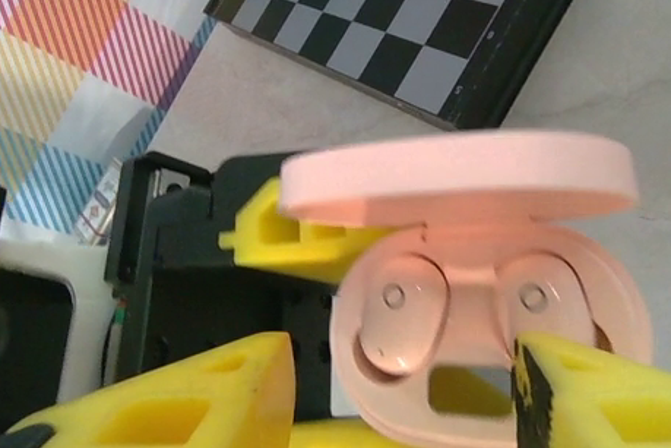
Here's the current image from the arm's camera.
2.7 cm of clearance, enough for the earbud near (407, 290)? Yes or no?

Yes.

